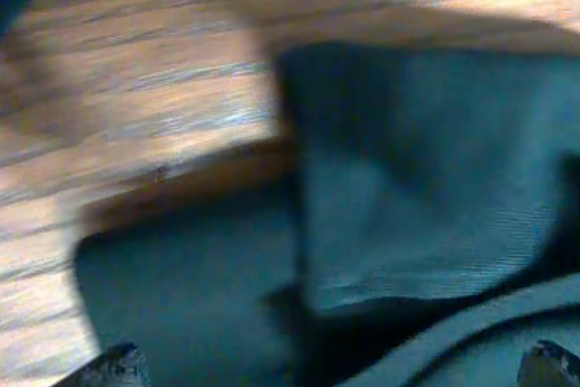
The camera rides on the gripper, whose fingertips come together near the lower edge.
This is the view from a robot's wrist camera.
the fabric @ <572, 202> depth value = 0.15 m
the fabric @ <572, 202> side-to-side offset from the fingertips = right: 0.07 m
